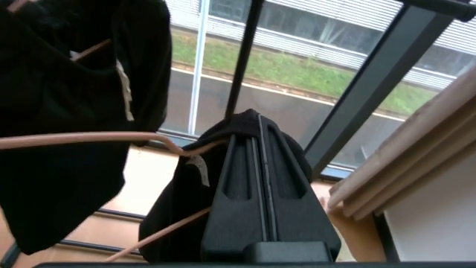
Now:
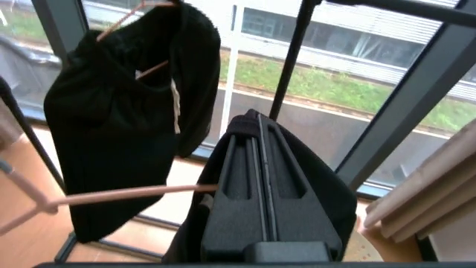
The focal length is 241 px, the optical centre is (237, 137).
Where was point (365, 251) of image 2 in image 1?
hidden
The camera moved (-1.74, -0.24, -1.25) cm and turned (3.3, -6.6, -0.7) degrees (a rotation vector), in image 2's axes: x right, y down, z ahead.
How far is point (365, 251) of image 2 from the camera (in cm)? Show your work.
In image 1: hidden, so can't triangulate
Depth ≈ 85.4 cm
